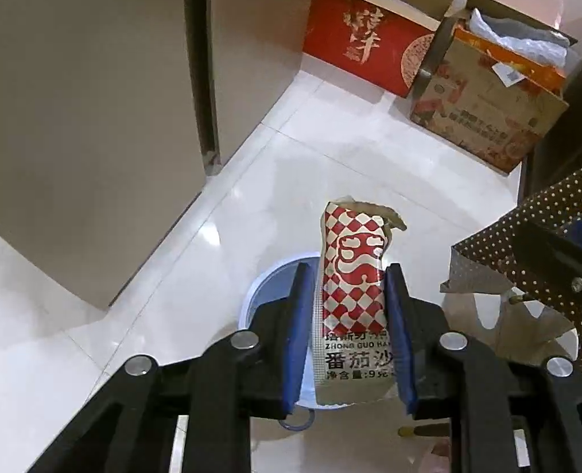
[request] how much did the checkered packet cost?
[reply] can't tell the packet's price from the photo.
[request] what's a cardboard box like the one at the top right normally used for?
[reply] it's normally used for storing or carrying things.
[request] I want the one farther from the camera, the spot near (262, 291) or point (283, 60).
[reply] That's point (283, 60).
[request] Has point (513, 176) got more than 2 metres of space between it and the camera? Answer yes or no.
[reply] no
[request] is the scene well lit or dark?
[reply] fairly well lit
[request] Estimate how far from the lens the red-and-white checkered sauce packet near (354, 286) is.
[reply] 0.121 metres from the camera.
